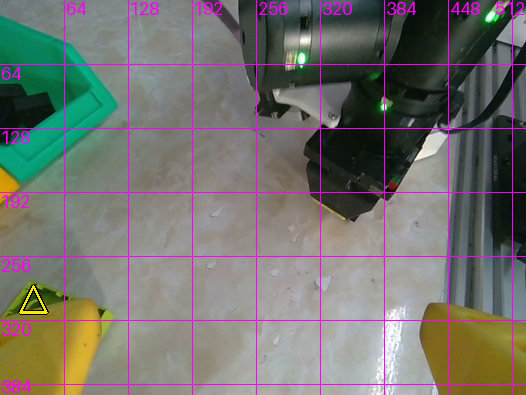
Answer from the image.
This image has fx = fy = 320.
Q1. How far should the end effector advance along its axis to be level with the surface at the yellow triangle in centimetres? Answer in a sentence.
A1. Projected onto the approach axis, the distance from the fingertips to the surface at the yellow triangle comes to 10.7 cm.

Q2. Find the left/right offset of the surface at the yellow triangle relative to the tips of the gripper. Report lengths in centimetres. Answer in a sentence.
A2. The off-center distance of the surface at the yellow triangle from the gripper centerline is 16.5 cm to the left.

